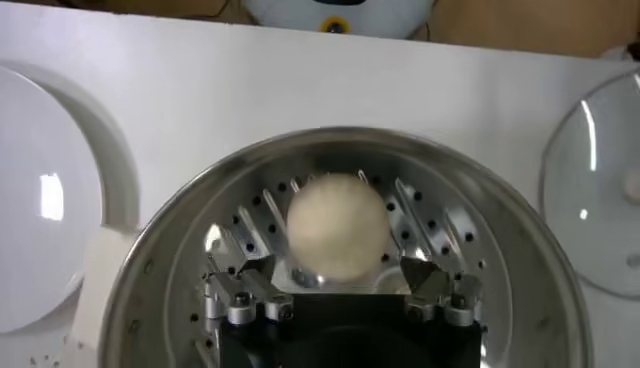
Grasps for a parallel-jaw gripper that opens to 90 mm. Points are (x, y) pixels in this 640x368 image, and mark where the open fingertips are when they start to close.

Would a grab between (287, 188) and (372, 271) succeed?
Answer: Yes

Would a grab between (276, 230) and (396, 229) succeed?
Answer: Yes

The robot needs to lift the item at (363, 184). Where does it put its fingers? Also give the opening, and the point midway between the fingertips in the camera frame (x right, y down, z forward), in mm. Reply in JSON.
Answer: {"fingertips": [[280, 240], [397, 207]], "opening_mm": 90, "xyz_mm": [11, 29, 243]}

